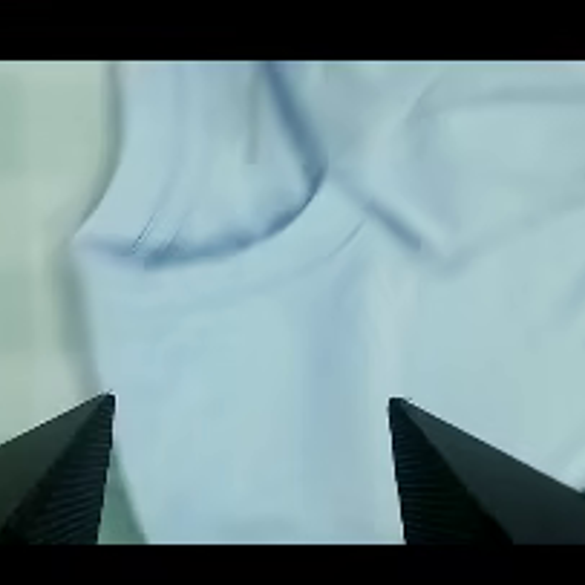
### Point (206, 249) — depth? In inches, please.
approximately 11.6 inches

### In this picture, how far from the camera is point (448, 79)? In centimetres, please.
approximately 33.2 centimetres

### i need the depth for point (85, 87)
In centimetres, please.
approximately 26.5 centimetres

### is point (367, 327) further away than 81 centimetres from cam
no

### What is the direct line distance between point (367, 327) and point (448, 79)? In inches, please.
approximately 4.8 inches

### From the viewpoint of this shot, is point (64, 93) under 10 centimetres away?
no

